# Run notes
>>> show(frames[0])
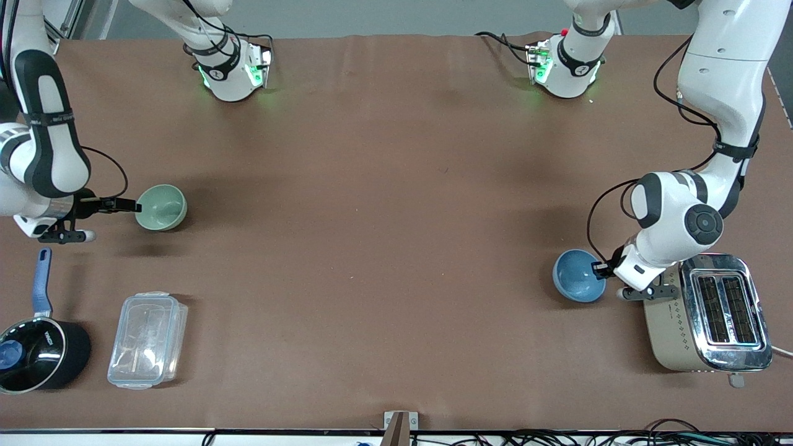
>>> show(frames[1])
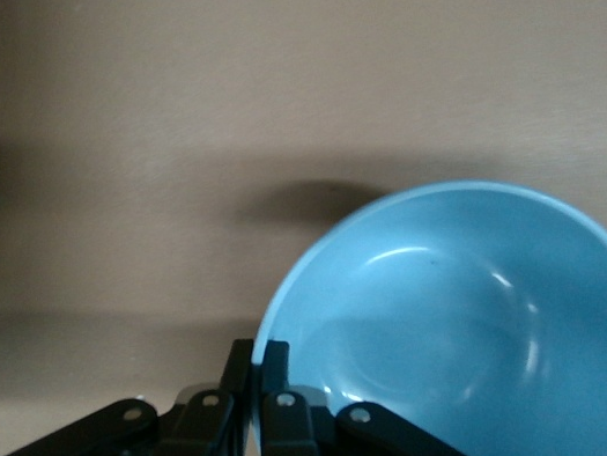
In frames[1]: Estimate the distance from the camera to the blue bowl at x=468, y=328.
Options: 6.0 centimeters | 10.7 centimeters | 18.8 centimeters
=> 18.8 centimeters
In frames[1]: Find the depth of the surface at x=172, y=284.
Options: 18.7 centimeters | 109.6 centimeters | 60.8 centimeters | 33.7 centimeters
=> 18.7 centimeters
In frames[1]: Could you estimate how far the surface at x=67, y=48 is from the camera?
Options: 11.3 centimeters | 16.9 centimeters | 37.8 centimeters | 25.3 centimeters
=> 16.9 centimeters
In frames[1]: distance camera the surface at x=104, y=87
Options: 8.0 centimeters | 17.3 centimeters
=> 17.3 centimeters
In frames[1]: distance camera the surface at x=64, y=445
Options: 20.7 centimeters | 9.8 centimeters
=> 9.8 centimeters
